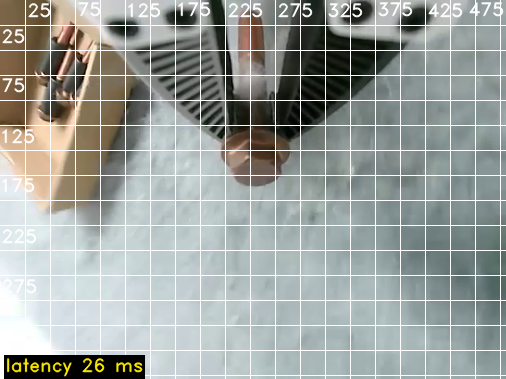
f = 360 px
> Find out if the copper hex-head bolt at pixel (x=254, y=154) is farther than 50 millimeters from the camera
yes
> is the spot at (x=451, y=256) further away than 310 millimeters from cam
no
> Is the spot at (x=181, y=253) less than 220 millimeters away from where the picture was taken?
no
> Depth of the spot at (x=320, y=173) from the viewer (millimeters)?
208 millimeters
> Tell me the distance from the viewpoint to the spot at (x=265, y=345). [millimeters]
237 millimeters
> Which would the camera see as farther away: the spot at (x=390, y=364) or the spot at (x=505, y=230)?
the spot at (x=390, y=364)
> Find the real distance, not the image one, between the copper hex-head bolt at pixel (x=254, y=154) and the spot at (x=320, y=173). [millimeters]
107 millimeters
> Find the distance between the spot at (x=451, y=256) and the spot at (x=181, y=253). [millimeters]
185 millimeters
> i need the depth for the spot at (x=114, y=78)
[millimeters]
260 millimeters
